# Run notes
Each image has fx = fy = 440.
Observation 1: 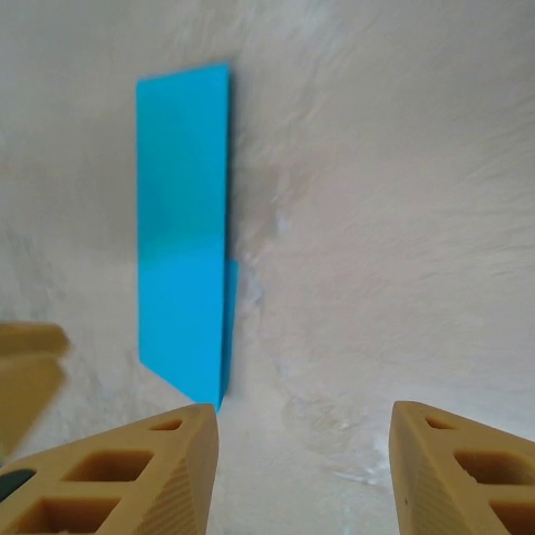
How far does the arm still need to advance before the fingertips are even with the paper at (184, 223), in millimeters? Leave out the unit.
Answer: 185
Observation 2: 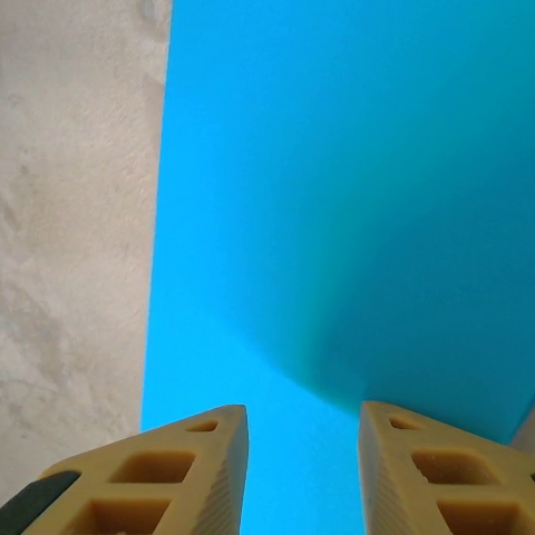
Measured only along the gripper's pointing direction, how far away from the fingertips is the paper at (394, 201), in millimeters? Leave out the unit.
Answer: 9
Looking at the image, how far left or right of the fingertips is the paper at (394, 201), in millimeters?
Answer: right: 16
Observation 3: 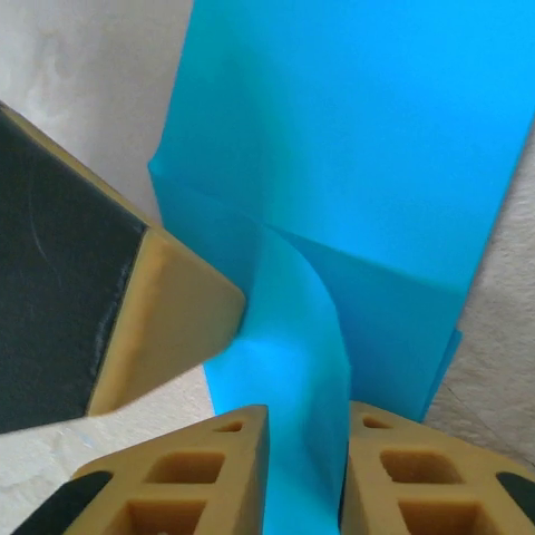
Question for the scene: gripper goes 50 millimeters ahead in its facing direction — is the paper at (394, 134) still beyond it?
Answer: no
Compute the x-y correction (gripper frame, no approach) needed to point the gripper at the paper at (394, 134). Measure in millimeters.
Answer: right: 18 and up: 56
